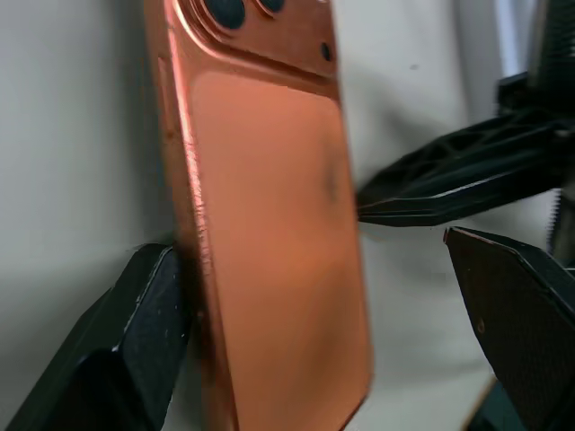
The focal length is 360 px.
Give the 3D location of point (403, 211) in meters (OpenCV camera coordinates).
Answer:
(0.040, -0.002, 0.121)

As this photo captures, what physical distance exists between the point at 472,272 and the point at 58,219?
98 mm

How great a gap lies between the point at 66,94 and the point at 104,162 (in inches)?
0.62

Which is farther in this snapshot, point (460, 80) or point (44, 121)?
point (460, 80)

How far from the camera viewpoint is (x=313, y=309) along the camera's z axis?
98mm

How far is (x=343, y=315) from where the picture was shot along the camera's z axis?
0.360ft

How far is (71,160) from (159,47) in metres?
0.03

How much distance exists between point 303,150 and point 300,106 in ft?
0.04

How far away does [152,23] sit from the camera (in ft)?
0.24

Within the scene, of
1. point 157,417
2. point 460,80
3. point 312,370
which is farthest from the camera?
point 460,80

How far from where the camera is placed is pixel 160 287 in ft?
0.22

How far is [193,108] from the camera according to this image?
0.07m

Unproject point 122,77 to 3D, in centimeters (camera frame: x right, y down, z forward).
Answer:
(-3.8, -3.2, 8.2)

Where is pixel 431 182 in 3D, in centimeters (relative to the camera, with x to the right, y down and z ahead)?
(4.8, -1.1, 11.7)

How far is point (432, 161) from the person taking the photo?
12.9cm

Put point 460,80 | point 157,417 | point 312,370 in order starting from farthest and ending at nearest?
point 460,80, point 312,370, point 157,417

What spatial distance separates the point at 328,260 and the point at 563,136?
0.09 metres

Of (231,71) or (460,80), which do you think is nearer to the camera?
(231,71)

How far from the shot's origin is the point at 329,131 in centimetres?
11.0

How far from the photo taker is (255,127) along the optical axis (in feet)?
0.29

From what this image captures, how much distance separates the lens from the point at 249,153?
0.09m

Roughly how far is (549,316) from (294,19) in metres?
0.09
